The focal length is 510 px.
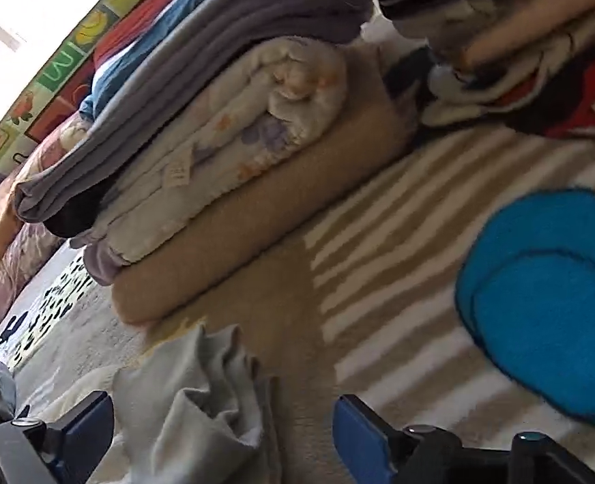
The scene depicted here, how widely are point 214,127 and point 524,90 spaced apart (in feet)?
0.580

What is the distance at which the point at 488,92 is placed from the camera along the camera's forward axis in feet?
0.842

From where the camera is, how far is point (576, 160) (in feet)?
0.572

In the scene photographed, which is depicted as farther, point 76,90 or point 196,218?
point 76,90

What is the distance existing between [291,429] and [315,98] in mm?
174

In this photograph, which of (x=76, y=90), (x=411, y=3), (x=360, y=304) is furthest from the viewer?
(x=76, y=90)

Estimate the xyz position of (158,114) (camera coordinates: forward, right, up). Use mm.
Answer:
(299, -84, 80)

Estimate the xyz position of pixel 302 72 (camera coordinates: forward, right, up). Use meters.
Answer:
(0.263, 0.005, 0.091)

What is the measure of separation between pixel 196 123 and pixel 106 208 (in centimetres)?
9.5

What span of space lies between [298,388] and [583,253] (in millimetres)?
124

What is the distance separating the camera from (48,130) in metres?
1.539

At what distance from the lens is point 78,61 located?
1.441 metres

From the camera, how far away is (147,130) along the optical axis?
306 mm

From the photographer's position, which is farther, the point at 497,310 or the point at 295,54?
the point at 295,54

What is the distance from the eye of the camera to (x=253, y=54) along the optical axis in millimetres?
270

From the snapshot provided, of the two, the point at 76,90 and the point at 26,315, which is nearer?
the point at 26,315

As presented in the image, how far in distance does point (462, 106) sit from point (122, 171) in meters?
0.219

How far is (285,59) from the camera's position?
10.43 inches

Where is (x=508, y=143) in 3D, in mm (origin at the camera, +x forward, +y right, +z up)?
(214, 96, 45)

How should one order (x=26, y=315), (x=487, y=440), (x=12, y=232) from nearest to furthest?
(x=487, y=440) < (x=26, y=315) < (x=12, y=232)

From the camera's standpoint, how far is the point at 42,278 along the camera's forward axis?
42.76 inches

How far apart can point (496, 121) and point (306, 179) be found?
0.374 feet

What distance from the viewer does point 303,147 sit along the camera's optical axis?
290mm
